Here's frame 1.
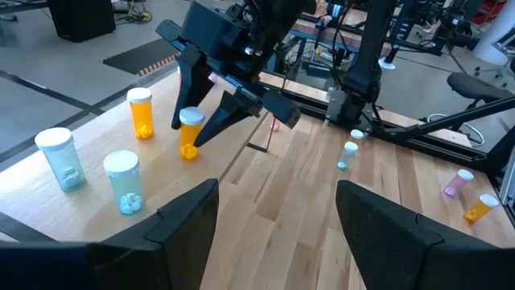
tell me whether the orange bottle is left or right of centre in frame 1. left
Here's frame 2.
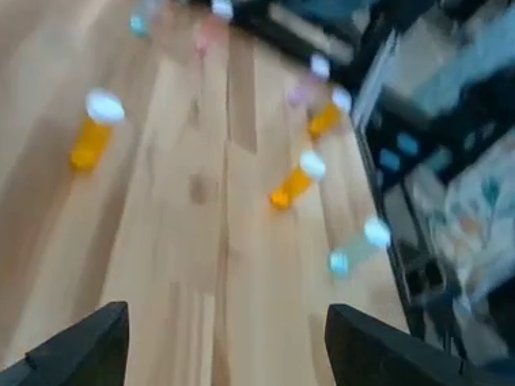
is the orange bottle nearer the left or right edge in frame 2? left
